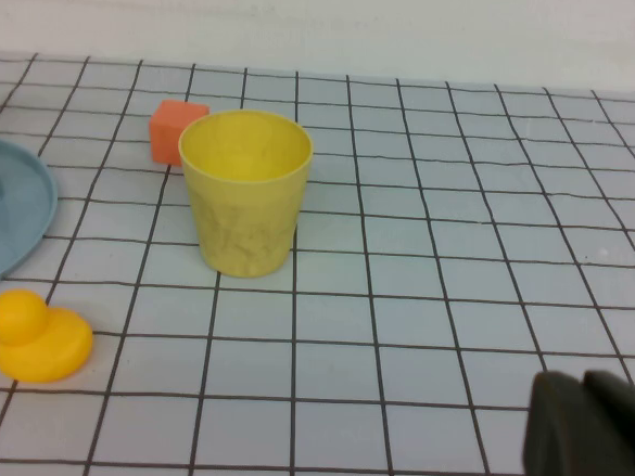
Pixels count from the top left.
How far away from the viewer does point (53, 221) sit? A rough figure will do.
17 in
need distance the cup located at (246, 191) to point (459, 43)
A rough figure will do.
13 in
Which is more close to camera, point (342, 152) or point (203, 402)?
Point (203, 402)
